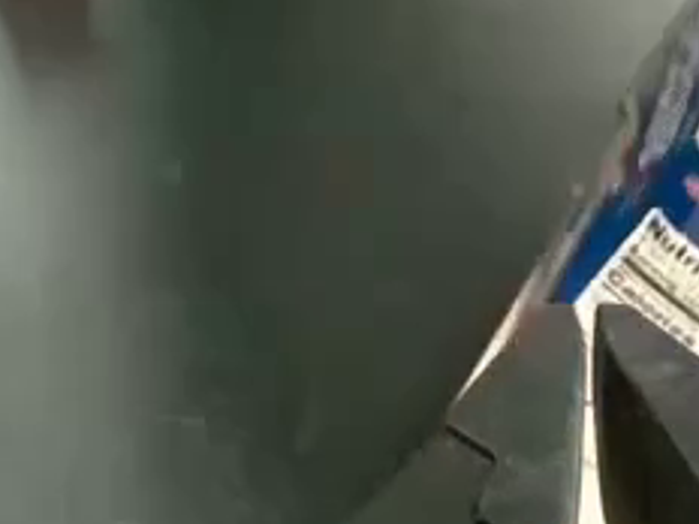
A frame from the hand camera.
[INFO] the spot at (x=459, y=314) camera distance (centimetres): 40.8
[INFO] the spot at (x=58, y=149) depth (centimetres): 41.8
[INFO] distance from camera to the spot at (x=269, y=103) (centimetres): 44.3
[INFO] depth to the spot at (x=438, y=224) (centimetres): 42.7
